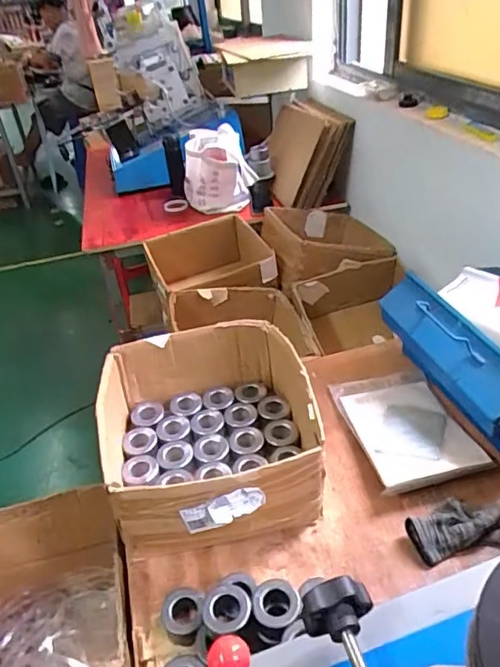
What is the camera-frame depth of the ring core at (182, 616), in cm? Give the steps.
Edge pixels: (182, 588), (182, 645)
Real size parallel to the image plane: about 7.7 cm
Size in the image = 645 - 588 = 57 px
Focal length: about 520 px
Distance = focal length * real size / size in the image = 520 * 7.7 / 57 = 70.2 cm
